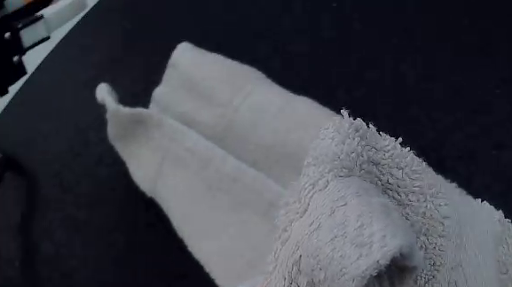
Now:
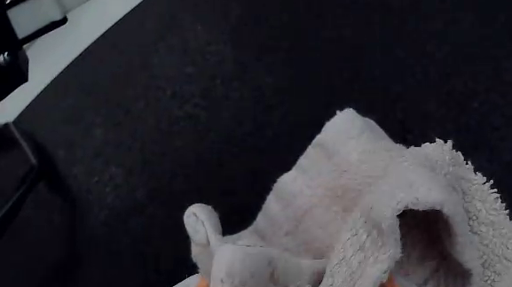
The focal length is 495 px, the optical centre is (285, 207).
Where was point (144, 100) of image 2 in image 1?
[76, 94]
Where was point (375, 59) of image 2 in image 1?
[218, 25]
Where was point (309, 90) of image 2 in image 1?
hidden
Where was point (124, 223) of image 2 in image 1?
[72, 167]
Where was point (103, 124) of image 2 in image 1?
[49, 118]
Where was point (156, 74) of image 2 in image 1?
[82, 77]
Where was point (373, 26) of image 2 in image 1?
[216, 7]
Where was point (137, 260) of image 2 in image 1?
[83, 184]
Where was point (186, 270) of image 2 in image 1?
[114, 175]
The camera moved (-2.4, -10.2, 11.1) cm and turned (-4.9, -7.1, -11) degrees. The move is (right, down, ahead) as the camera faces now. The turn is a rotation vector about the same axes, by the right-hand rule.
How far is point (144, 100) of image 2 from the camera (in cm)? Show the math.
Match in image 1: (76, 94)
Lens distortion: too large to triangulate
Depth ≈ 31.2 cm
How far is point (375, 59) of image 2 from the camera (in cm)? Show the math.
Match in image 1: (218, 25)
Lens distortion: too large to triangulate
Depth ≈ 23.8 cm
